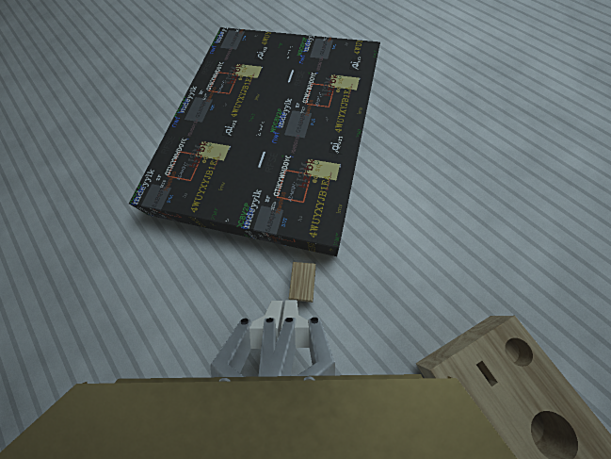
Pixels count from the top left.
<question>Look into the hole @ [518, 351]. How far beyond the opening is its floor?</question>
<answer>About 1.2 cm.</answer>
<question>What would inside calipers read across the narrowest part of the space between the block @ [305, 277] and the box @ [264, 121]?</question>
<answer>About 1.3 cm.</answer>
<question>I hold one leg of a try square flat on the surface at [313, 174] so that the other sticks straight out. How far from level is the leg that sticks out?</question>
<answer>About 90°.</answer>
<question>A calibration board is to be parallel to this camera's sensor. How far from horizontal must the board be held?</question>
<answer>About 20°.</answer>
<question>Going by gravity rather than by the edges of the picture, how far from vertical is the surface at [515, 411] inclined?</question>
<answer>About 90°.</answer>
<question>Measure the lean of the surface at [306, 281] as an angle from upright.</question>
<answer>About 90°.</answer>
